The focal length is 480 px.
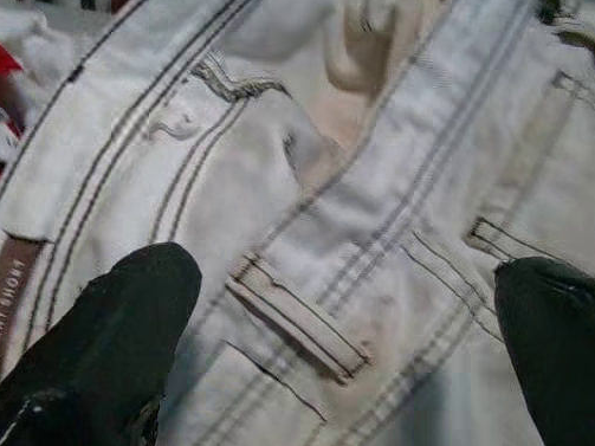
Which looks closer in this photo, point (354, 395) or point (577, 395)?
point (577, 395)

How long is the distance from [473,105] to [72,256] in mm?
146

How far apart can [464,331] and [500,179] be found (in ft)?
0.197

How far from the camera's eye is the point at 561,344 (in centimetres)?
7.5

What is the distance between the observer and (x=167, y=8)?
0.715 feet

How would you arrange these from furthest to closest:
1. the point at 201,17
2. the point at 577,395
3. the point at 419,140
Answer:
the point at 201,17
the point at 419,140
the point at 577,395

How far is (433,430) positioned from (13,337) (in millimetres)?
126

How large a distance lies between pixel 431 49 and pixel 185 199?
0.101 m

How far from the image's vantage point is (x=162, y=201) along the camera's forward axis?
155 mm

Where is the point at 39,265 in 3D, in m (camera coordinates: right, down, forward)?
(-0.081, 0.014, 0.152)

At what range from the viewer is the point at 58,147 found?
0.180m

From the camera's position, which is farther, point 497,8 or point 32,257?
point 497,8

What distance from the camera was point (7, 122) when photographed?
0.275 metres

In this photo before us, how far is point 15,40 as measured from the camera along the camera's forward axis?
0.348m

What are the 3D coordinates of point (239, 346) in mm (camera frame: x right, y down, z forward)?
(-16, 34, 132)

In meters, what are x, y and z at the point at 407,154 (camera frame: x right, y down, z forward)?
(0.036, -0.022, 0.157)

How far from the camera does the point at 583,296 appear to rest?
75mm

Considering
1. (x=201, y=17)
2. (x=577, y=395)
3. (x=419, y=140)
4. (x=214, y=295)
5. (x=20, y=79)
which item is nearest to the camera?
(x=577, y=395)

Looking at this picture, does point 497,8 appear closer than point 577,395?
No

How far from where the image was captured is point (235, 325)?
133 millimetres

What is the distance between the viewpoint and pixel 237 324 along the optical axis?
0.435ft

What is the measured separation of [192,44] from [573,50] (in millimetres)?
165
